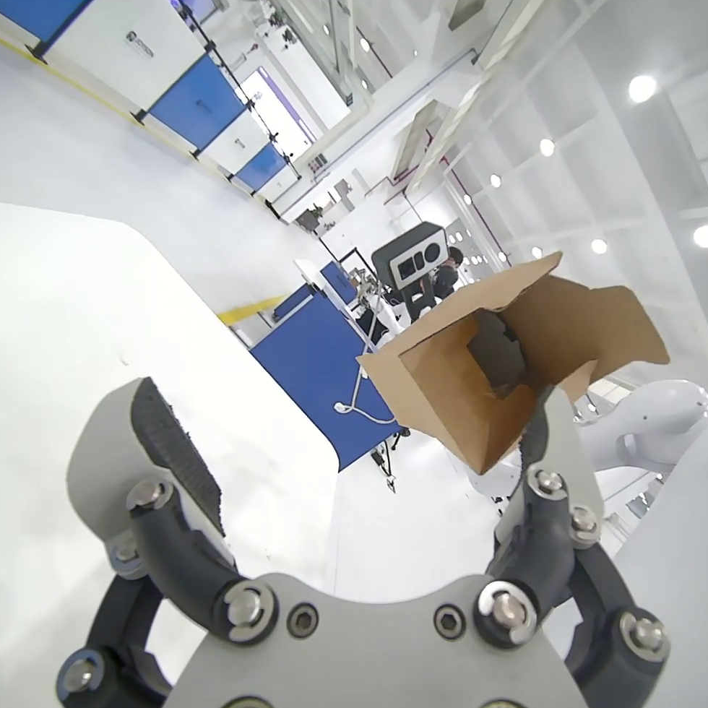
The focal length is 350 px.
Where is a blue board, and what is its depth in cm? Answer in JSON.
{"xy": [200, 105], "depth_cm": 355.0}
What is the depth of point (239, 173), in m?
4.856
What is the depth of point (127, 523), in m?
0.073
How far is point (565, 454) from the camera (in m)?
0.096
